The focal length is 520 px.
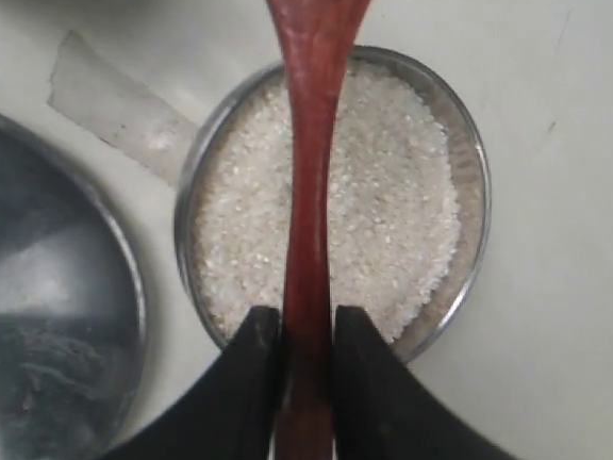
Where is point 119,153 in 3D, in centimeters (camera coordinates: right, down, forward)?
(-8.0, -3.3, 22.5)

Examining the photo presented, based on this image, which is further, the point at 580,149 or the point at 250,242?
the point at 580,149

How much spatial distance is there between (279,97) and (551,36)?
0.211 m

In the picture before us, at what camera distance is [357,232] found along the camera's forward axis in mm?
225

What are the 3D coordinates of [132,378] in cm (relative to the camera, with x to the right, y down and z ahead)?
(-7.7, 6.6, 24.0)

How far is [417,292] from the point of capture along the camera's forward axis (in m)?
0.241

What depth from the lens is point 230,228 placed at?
0.191m

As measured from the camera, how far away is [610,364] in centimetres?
41.4

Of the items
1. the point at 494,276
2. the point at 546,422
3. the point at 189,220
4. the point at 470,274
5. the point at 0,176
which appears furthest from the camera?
the point at 546,422

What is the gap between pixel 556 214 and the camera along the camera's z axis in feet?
1.141

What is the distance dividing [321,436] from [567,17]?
1.003 ft

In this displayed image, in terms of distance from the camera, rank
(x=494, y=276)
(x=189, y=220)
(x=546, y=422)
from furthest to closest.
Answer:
(x=546, y=422)
(x=494, y=276)
(x=189, y=220)

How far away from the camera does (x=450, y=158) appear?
0.769ft

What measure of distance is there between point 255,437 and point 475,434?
0.100 feet

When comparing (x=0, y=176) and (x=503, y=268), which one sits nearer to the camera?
(x=0, y=176)

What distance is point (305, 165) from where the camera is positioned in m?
0.102

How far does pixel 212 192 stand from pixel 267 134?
0.028 metres

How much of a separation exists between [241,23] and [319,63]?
0.151m

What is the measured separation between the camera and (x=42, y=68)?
0.205 m

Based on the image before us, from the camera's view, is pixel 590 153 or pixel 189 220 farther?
pixel 590 153

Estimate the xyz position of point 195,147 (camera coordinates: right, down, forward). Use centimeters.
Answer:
(-3.9, -2.9, 18.4)

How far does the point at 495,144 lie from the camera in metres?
0.312

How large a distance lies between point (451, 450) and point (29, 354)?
0.214 m
